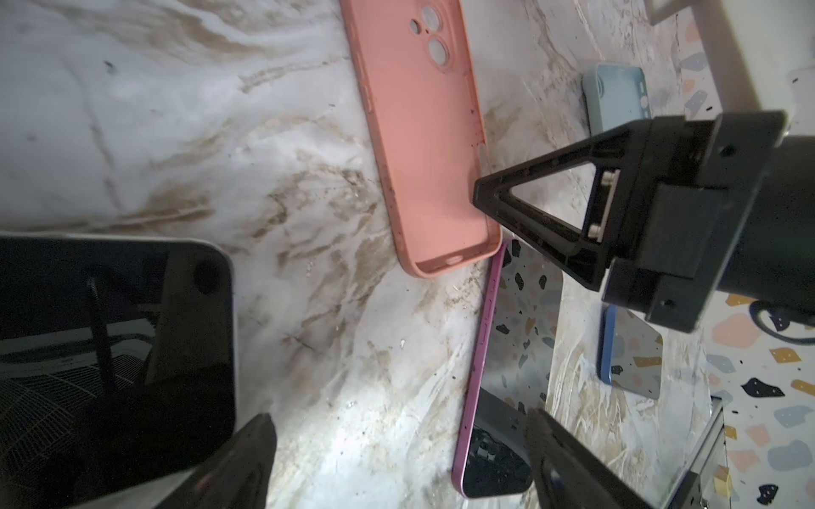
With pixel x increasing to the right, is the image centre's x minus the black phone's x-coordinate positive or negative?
positive
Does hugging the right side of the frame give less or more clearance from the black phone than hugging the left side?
more
